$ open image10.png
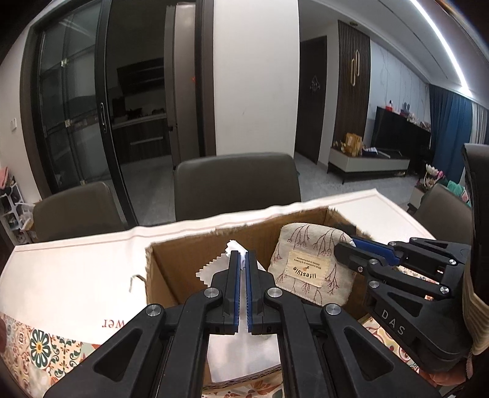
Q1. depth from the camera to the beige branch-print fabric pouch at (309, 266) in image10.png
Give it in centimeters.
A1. Roughly 17.3 cm.

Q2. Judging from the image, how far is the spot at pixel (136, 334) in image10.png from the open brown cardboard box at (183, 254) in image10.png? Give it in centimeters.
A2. Roughly 14.4 cm.

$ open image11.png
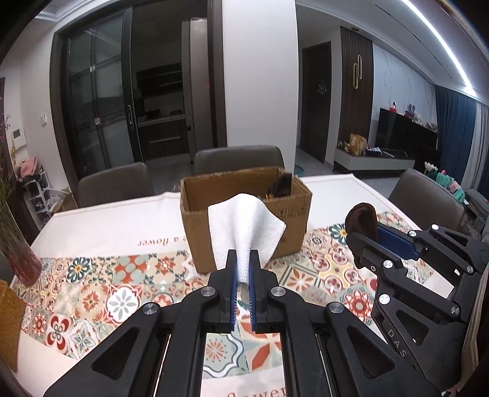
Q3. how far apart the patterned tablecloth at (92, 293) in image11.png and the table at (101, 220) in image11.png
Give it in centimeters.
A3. Roughly 31.6 cm.

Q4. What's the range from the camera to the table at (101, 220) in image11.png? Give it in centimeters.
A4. Roughly 52.2 cm.

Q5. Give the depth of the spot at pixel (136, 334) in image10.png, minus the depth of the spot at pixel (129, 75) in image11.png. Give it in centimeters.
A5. -92.6 cm.

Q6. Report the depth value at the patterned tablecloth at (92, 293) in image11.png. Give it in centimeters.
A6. Roughly 29.0 cm.

